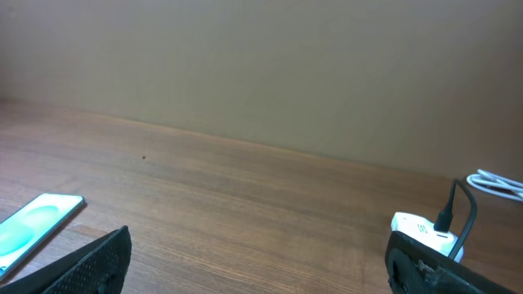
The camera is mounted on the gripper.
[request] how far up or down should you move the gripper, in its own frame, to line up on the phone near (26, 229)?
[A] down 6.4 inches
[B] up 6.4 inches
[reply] [A]
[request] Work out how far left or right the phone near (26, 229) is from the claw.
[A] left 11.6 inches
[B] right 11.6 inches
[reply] [A]
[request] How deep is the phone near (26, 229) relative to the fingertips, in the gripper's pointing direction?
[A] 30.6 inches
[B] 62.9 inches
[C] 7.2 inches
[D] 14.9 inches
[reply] [C]
